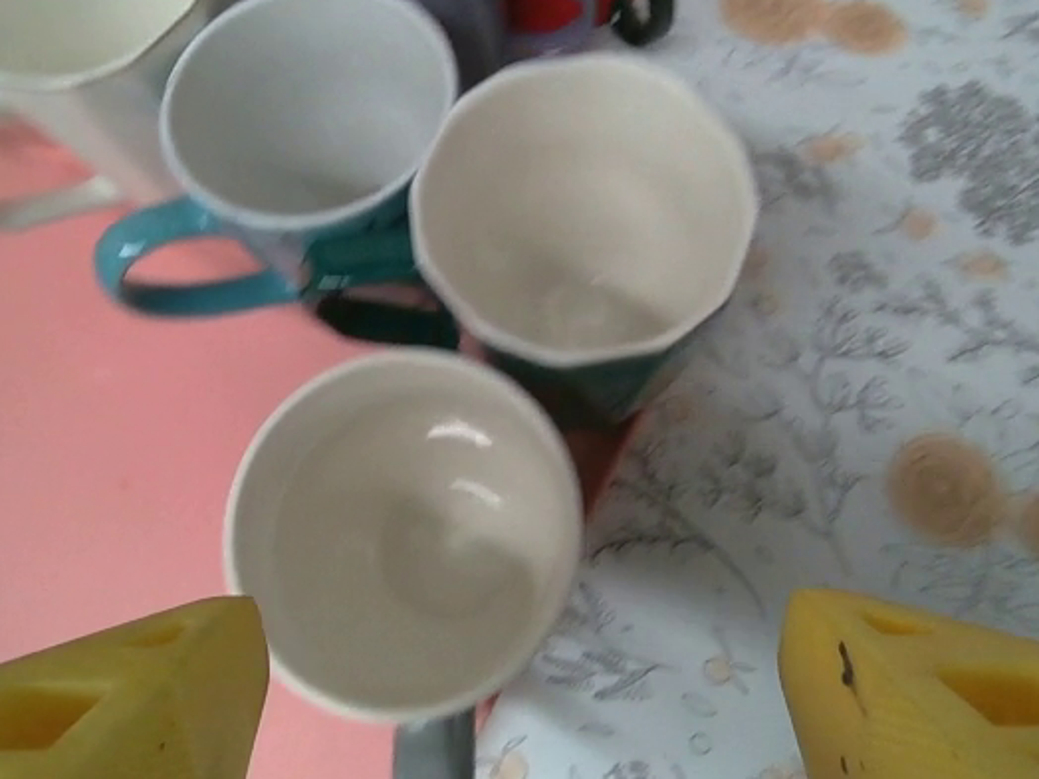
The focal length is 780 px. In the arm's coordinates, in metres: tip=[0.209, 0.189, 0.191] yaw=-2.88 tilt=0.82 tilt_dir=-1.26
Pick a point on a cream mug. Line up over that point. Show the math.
Cream mug: pixel (405, 536)
Where the gripper would land: (549, 638)
Offset right in the picture ≈ -0.048 m
Offset up in the picture ≈ 0.034 m
Picture right, in the arm's axes = (cos(yaw), sin(yaw)) = (cos(-2.88), sin(-2.88)) = (-0.966, -0.259)
Picture up, in the arm's axes = (-sin(yaw), cos(yaw)) = (0.259, -0.966)
Move = offset right × picture right + offset up × picture up = -0.048 × (-0.966, -0.259) + 0.034 × (0.259, -0.966) = (0.055, -0.020) m
Target = tip + move = (0.209, 0.189) + (0.055, -0.020) = (0.264, 0.169) m
Length of the move = √(0.055² + (-0.020)²) = 0.059 m
Lined up before the move (within 0.02 m)? 0.059 ≥ 0.02, so no
